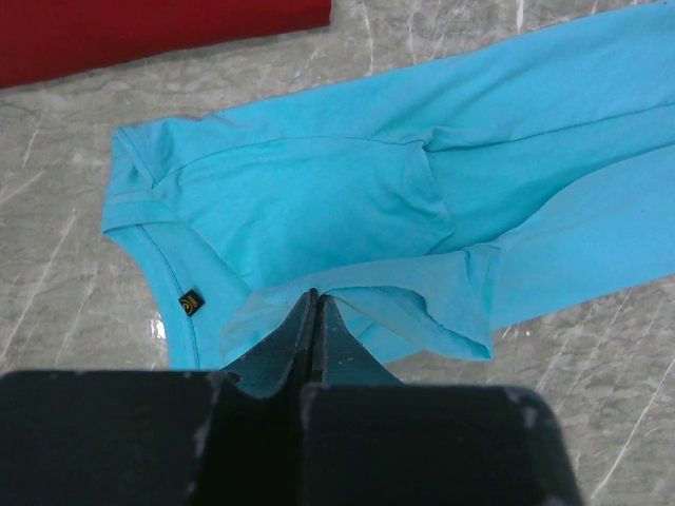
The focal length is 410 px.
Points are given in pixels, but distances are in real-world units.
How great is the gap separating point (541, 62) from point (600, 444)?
34.1cm

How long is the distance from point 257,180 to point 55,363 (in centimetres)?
21.8

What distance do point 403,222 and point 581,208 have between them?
0.16 metres

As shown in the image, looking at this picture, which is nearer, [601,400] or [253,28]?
[253,28]

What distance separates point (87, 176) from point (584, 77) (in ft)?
1.33

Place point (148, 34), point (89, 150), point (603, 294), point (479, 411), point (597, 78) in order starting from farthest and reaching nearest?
1. point (603, 294)
2. point (597, 78)
3. point (89, 150)
4. point (148, 34)
5. point (479, 411)

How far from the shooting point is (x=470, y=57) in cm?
32.1

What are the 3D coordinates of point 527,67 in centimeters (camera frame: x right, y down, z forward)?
(15.4, -15.1, 32.8)

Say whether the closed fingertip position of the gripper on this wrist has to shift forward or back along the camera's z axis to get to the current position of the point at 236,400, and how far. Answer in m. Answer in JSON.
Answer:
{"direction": "back", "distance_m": 0.108}

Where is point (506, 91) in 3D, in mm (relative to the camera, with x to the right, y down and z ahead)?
(137, -132, 329)

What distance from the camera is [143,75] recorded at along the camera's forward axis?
31.0cm

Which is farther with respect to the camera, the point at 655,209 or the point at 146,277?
the point at 655,209

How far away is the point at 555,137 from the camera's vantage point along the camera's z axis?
0.34 meters

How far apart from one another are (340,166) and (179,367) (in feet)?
0.68

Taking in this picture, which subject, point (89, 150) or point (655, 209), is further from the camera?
point (655, 209)

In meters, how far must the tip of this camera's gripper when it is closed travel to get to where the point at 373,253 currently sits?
0.19

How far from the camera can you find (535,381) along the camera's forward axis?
36.3cm

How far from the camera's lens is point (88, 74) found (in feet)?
1.01

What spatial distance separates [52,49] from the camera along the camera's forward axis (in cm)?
27.7

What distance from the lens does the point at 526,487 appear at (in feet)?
0.09

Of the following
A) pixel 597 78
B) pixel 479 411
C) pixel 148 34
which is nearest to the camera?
pixel 479 411

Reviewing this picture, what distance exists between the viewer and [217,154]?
0.32 meters

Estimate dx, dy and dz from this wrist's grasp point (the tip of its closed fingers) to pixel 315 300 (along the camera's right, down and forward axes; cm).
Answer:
(-0.1, -0.3, -1.3)

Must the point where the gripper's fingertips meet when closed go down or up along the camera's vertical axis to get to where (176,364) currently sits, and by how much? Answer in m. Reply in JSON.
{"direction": "down", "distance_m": 0.070}

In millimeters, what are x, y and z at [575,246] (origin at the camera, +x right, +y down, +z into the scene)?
(205, -8, 351)

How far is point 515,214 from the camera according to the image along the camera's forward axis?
1.123ft

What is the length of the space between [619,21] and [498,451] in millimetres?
424
